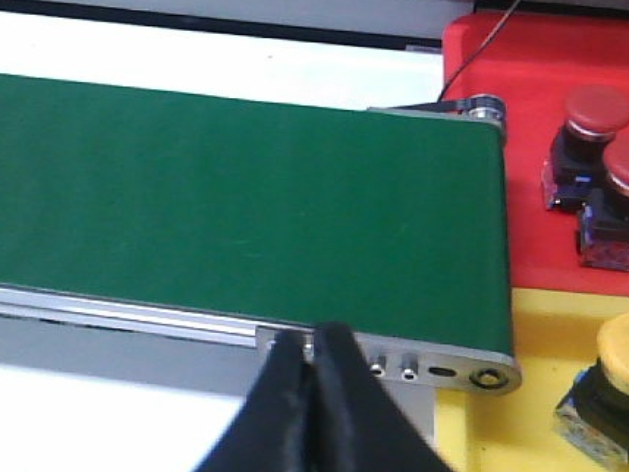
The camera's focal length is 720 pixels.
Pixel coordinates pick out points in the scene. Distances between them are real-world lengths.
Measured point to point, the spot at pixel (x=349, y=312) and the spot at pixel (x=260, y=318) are 3.9 centimeters apart.
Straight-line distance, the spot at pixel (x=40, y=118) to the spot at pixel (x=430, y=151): 21.6 centimeters.
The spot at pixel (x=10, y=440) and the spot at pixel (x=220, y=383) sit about 10.2 centimeters from each other.
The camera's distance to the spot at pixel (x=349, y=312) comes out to 31.9 centimeters.
